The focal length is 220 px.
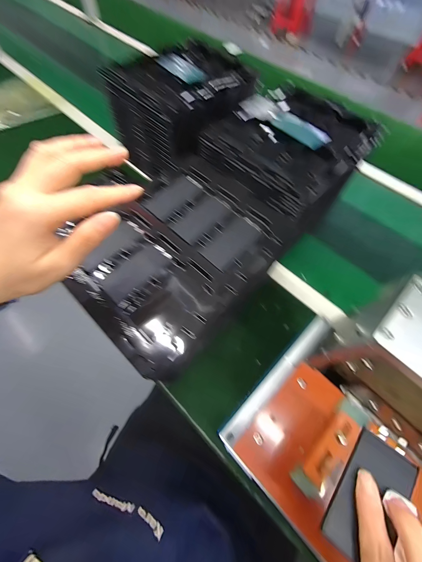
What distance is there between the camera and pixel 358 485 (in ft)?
0.568

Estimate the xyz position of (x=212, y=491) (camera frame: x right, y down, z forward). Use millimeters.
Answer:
(3, 391, 413)

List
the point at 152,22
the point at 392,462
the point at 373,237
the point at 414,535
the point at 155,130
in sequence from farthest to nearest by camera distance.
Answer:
the point at 152,22
the point at 373,237
the point at 155,130
the point at 392,462
the point at 414,535

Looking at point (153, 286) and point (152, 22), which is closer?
point (153, 286)

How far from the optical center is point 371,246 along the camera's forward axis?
52.9cm

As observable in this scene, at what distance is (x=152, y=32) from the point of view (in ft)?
3.296

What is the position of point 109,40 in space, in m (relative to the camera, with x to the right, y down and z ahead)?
(-0.460, -1.098, 1.016)

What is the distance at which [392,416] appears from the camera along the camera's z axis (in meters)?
0.240

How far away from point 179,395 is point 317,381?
217mm

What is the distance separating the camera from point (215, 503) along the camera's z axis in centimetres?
40.4

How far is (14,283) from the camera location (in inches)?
6.67

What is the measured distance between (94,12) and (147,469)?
5.414 feet

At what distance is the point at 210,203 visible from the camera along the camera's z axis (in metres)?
0.335

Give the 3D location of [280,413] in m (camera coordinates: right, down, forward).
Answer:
(0.095, 0.181, 0.306)

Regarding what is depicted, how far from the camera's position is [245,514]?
38.8 centimetres

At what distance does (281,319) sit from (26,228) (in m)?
0.399

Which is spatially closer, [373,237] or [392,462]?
[392,462]

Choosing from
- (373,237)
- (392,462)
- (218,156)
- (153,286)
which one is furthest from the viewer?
(373,237)

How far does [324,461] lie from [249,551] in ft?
0.916

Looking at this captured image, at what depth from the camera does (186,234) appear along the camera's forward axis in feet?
1.020

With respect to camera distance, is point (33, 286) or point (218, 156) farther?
point (218, 156)

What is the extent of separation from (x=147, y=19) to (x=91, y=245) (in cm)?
137.4

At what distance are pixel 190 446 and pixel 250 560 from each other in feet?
0.590
